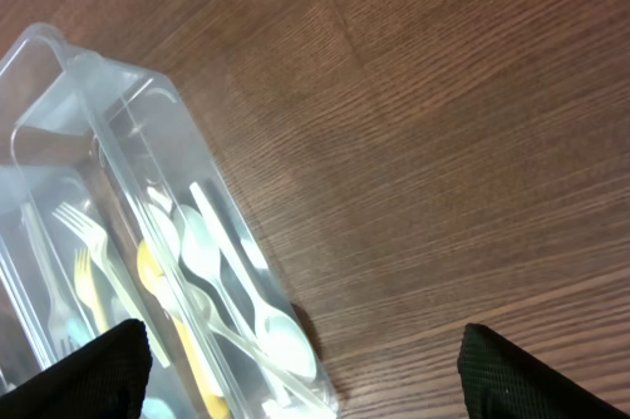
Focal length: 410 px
the white fork at pixel (79, 223) forward separation from the fingertips along the gripper's axis (cm) ... 25
the white fork at pixel (79, 223) side relative to gripper (left/right) ... left
fingertip-to-yellow spoon at pixel (152, 276) lateral offset (cm; positive means right) ... -13
the yellow spoon at pixel (152, 276) z-depth (cm) ... 33
